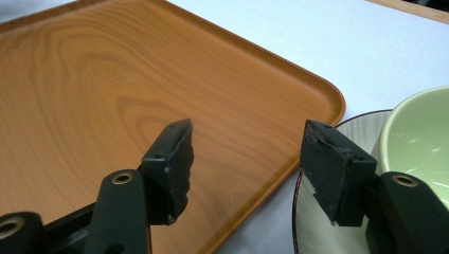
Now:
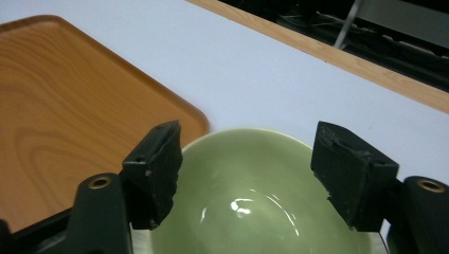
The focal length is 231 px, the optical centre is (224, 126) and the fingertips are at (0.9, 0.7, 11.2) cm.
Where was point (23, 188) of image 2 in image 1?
[136, 162]
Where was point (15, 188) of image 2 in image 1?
[128, 161]
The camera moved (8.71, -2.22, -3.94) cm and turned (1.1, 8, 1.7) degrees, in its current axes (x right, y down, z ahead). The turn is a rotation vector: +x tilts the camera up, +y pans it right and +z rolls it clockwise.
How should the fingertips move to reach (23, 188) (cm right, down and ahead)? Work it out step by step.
Match in image 1: (136, 162)
Lens distortion: small
Without the rotation = (136, 162) rotated by (-1.1, -8, -1.7) degrees = (98, 172)
Shift in x = 98 − 23 = 75 px
Pixels from centre = 98 − 224 = -126 px
Depth = (focal length × move right − pixels from centre × move ahead) ÷ shift = (231 × 8.71 − (-126) × (-3.94)) ÷ 75 = (2012.01 − 496.44) ÷ 75 = 1515.57 ÷ 75 = 20.2 cm
Right of the camera ≈ -17.7 cm
Down from the camera ≈ 5.5 cm
Offset = (right, down, depth) − fingertips = (-17.7, 5.5, 20.2) − (0.9, 0.7, 11.2) = (-18.6, 4.8, 9.0) cm
Between the fingers? no
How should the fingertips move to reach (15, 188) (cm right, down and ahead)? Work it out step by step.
Match in image 1: (128, 161)
Lens distortion: small
Without the rotation = (128, 161) rotated by (-1.1, -8, -1.7) degrees = (88, 172)
Shift in x = 88 − 15 = 73 px
Pixels from centre = 88 − 224 = -136 px
Depth = (focal length × move right − pixels from centre × move ahead) ÷ shift = (231 × 8.71 − (-136) × (-3.94)) ÷ 73 = (2012.01 − 535.84) ÷ 73 = 1476.17 ÷ 73 = 20.2 cm
Right of the camera ≈ -18.4 cm
Down from the camera ≈ 5.5 cm
Offset = (right, down, depth) − fingertips = (-18.4, 5.5, 20.2) − (0.9, 0.7, 11.2) = (-19.3, 4.8, 9.0) cm
Between the fingers? no
